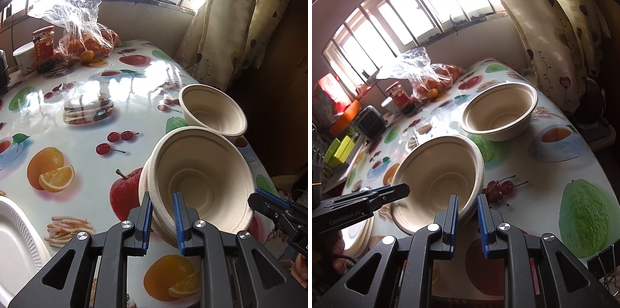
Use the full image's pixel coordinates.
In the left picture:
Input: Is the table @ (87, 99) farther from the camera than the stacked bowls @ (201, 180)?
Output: yes
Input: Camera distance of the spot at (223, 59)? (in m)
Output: 0.413 metres
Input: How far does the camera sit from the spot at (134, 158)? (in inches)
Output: 7.9 inches
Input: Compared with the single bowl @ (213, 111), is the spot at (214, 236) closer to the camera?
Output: yes
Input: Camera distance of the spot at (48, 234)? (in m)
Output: 0.119 metres
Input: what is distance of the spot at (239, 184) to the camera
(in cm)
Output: 15.2 centimetres
